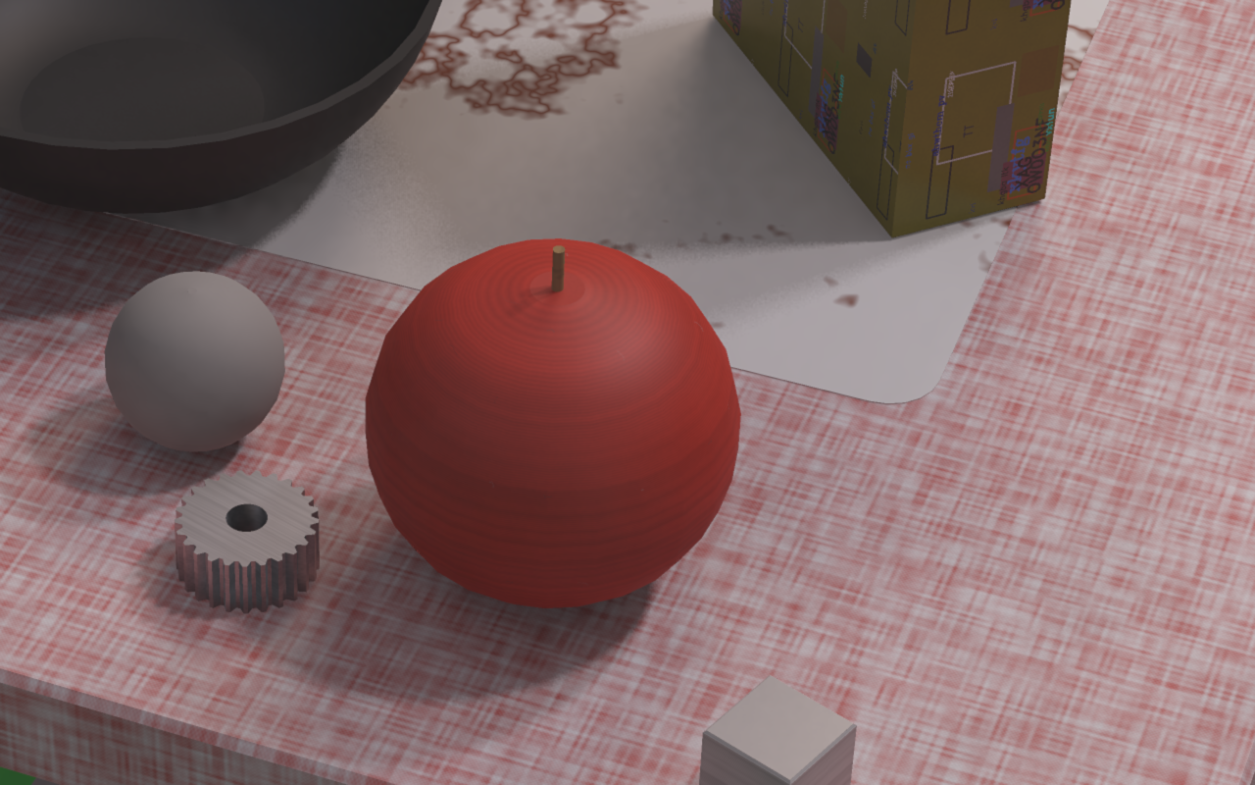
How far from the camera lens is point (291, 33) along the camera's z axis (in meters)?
1.02

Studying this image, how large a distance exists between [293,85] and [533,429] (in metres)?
0.21

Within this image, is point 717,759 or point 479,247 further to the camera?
point 479,247

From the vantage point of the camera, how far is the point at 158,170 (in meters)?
0.92

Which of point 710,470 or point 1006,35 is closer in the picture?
point 710,470

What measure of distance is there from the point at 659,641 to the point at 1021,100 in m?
0.18

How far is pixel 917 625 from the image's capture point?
873 millimetres

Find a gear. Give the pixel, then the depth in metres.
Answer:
(247, 542), 0.865 metres

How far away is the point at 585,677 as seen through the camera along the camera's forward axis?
857 mm

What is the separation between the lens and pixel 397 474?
84.1 cm

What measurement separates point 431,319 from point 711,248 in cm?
14.3

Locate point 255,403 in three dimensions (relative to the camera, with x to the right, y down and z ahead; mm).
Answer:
(-81, 2, 890)

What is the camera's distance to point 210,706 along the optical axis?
2.775ft

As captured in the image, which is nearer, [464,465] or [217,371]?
[464,465]

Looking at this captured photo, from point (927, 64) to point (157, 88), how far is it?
195 mm

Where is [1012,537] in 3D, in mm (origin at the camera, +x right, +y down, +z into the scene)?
(85, 32, 896)

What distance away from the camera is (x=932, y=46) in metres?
0.94

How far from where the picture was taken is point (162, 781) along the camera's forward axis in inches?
33.58
